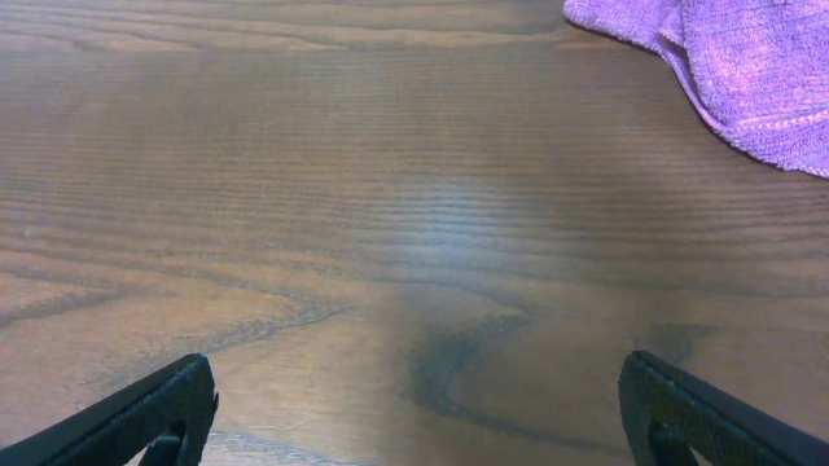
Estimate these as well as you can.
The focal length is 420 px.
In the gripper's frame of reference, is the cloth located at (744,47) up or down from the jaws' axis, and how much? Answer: up by 69 millimetres
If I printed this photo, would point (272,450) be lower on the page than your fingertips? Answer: yes
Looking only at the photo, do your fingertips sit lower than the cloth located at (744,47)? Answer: yes
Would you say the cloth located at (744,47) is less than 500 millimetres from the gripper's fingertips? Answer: yes
